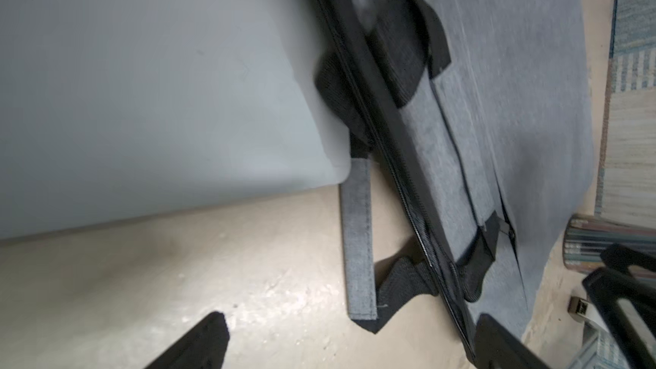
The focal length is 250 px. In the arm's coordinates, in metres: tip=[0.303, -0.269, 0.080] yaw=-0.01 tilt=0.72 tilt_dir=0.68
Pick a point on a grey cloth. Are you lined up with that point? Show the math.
Grey cloth: at (510, 93)
Where the gripper would land if it went straight down: (295, 274)
Error right in the image ≈ 0.157 m
Error up in the image ≈ 0.112 m
Image right, in the arm's axes = (cos(yaw), sin(yaw)) = (cos(-0.01), sin(-0.01)) = (1.000, -0.010)
Image up, in the arm's axes = (-sin(yaw), cos(yaw)) = (0.010, 1.000)
Move = error right · image right + error up · image up = 0.157 · (1.000, -0.010) + 0.112 · (0.010, 1.000) = (0.158, 0.110) m
New position = tip + move = (0.303, -0.269) + (0.158, 0.110) = (0.461, -0.159) m
Length of the move = √(0.158² + 0.110²) = 0.193 m
Lined up (within 0.02 m)? 0.193 ≥ 0.02, so no
